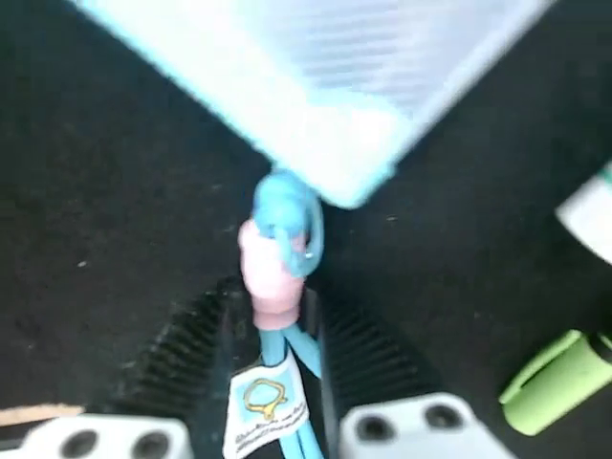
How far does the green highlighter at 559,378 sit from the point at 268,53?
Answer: 119 millimetres
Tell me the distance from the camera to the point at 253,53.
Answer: 97 millimetres
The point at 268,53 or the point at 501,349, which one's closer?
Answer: The point at 268,53
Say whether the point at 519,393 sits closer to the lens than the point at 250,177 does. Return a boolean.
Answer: False
